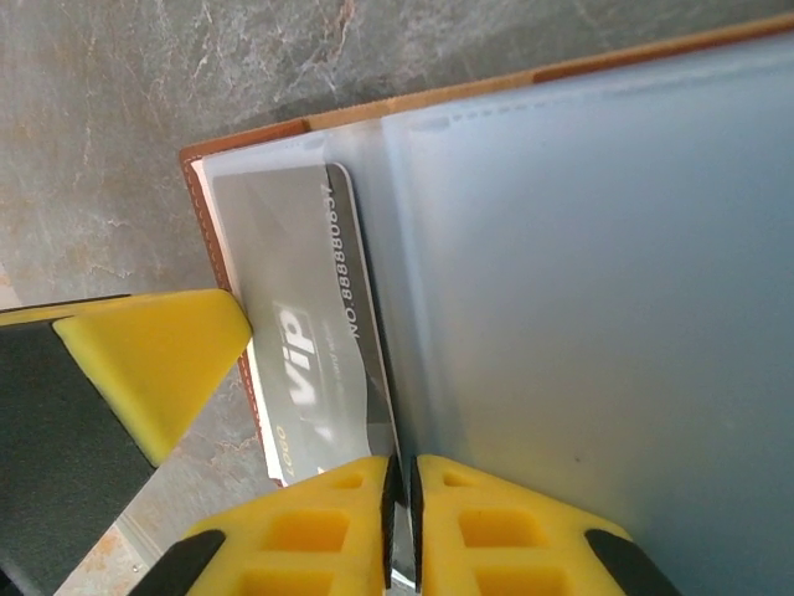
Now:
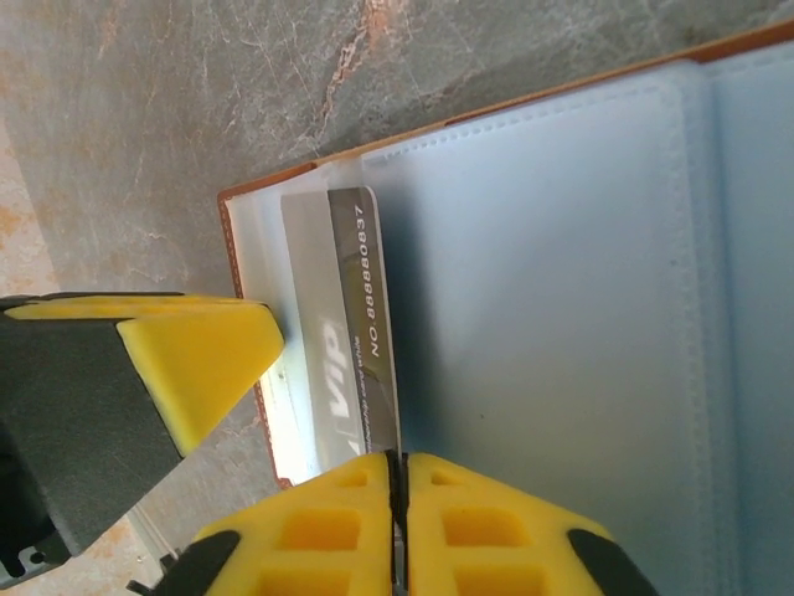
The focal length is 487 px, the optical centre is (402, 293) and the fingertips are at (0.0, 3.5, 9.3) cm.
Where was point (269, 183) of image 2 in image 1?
[254, 140]
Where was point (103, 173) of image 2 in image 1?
[45, 153]
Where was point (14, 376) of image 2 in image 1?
out of view
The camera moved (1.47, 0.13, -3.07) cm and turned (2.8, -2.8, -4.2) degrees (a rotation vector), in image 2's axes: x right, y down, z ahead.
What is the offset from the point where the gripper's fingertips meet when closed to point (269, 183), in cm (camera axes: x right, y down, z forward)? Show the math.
In image 1: (254, 140)
Lens distortion: small
Without the rotation = (254, 140) rotated by (-2.8, 2.8, 4.2) degrees = (292, 158)
Disparity in y = 158 − 183 = -25 px
Pixels from centre = 158 − 293 = -135 px
Depth = (focal length × move down − pixels from centre × move ahead) ÷ disparity = (487 × 0.13 − (-135) × (-3.07)) ÷ (-25) = (63.31 − 414.45) ÷ (-25) = -351.14 ÷ (-25) = 14.0 cm
Right of the camera = (x − centre x) × depth ÷ focal length = (269 − 402) × 14.0 ÷ 487 = -3.8 cm
Down from the camera = (y − centre y) × depth ÷ focal length = (183 − 293) × 14.0 ÷ 487 = -3.2 cm
From the fingertips = (right, down, depth) − fingertips = (-3.8, -3.2, 14.0) − (0.0, 3.5, 9.3) = (-3.8, -6.7, 4.7) cm
If I closed now, would that point be between the fingertips? no
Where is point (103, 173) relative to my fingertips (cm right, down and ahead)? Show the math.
In image 1: (45, 153)
Lens distortion: small
Without the rotation = (45, 153) rotated by (-2.8, 2.8, 4.2) degrees = (95, 159)
Disparity in y = 159 − 173 = -14 px
Pixels from centre = 159 − 293 = -134 px
Depth = (focal length × move down − pixels from centre × move ahead) ÷ disparity = (487 × 0.13 − (-134) × (-3.07)) ÷ (-14) = (63.31 − 411.38) ÷ (-14) = -348.07 ÷ (-14) = 24.9 cm
Right of the camera ≈ -15.5 cm
Down from the camera ≈ -6.3 cm
From the fingertips = (right, down, depth) − fingertips = (-15.5, -6.3, 24.9) − (0.0, 3.5, 9.3) = (-15.5, -9.8, 15.6) cm
If I closed now, would that point be between the fingertips? no
